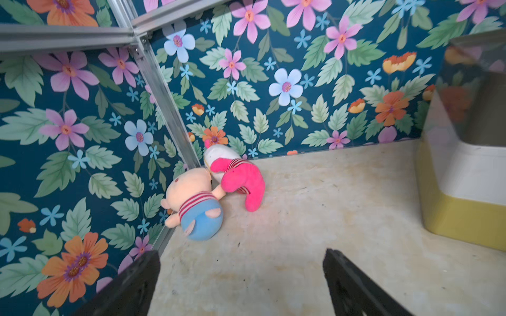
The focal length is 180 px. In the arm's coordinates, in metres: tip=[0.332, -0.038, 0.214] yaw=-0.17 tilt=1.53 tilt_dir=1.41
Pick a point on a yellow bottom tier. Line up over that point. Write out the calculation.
Yellow bottom tier: at (447, 218)
Going straight down, the gripper lands: below the picture
Offset right in the picture ≈ 0.250 m
Offset up in the picture ≈ 0.114 m
Picture right, in the arm's axes = (cos(yaw), sin(yaw)) = (cos(-0.17), sin(-0.17)) = (0.986, -0.169)
Picture up, in the arm's axes = (-sin(yaw), cos(yaw)) = (0.169, 0.986)
Move = offset right × picture right + offset up × picture up = 0.250 × (0.986, -0.169) + 0.114 × (0.169, 0.986) = (0.266, 0.070) m
Target = tip + move = (0.332, -0.038) + (0.266, 0.070) = (0.598, 0.032) m
Length of the move = √(0.266² + 0.070²) = 0.275 m
Lined up to begin with (within 0.02 m)? 0.275 ≥ 0.02, so no
